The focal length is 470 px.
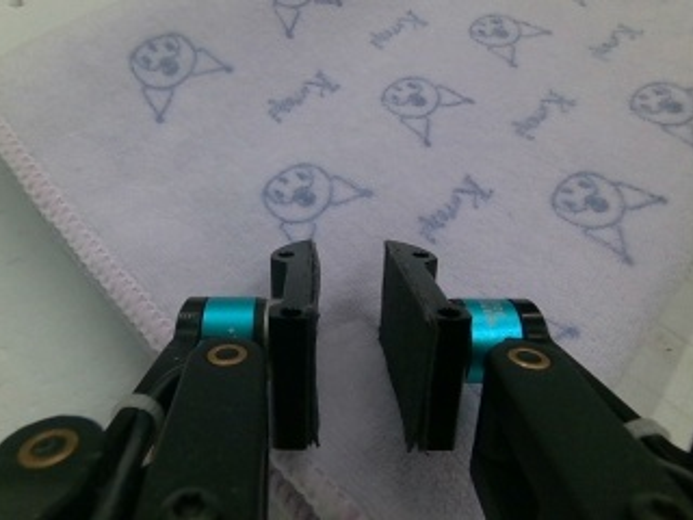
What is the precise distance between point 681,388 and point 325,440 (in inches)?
3.78

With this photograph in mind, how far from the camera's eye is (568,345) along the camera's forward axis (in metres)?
0.10

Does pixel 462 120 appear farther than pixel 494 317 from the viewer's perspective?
Yes

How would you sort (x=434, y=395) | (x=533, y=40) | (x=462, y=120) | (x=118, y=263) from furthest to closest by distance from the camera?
(x=533, y=40), (x=462, y=120), (x=118, y=263), (x=434, y=395)

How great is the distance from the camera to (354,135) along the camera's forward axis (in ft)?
0.47

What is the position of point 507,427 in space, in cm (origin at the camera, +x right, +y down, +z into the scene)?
(2.2, 2.3, 6.5)

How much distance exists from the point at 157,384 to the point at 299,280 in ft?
0.10

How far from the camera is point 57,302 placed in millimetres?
117

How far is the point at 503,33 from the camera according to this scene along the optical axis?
17.7cm

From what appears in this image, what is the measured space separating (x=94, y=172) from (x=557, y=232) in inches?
4.41

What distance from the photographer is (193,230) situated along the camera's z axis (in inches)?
4.16

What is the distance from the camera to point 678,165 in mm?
139

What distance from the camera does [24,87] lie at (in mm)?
125

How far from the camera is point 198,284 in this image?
0.10m

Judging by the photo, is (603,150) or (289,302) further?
(603,150)

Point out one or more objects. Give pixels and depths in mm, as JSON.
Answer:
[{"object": "towel", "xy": [494, 131], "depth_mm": 150}]

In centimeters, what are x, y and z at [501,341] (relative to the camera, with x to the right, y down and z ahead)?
(2.4, 1.3, 7.6)

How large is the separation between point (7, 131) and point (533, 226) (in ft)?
0.46
